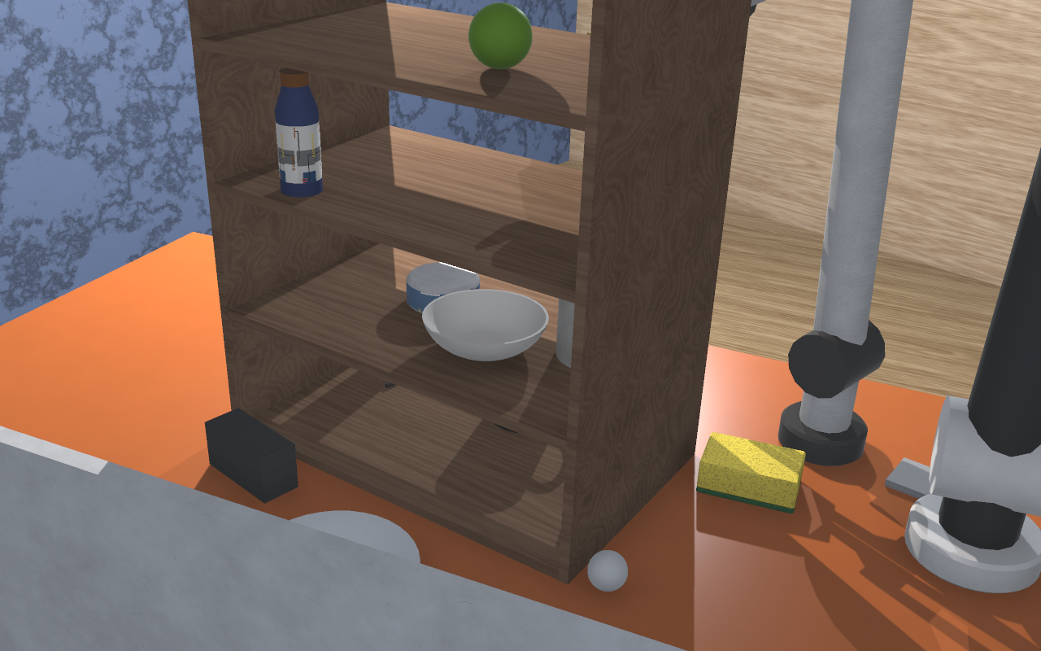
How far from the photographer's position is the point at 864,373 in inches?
47.85

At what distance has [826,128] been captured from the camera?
13.671ft

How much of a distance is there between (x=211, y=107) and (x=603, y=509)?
58.1 cm

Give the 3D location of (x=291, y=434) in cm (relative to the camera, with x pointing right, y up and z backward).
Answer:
(-27.2, -13.0, -125.1)

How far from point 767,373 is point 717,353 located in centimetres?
8.1

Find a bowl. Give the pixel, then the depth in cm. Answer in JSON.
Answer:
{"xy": [485, 323], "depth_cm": 117.2}

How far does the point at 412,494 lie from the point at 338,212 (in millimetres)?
318

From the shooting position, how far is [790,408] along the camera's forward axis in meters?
1.296

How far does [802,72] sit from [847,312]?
322.6 cm

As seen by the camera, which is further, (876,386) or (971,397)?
(876,386)

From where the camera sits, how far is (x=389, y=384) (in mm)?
1354

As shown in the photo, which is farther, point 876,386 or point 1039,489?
point 876,386

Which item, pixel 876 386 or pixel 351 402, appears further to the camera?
pixel 876 386

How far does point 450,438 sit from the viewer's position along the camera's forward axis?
125.5 cm

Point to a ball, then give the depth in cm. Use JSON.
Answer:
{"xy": [607, 570], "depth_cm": 101.5}

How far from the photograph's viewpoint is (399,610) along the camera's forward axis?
2.754 ft

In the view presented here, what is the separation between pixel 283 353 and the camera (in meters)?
1.298

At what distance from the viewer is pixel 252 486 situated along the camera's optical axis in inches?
45.40

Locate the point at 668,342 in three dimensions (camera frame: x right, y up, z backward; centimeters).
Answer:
(15.3, -1.8, -109.0)
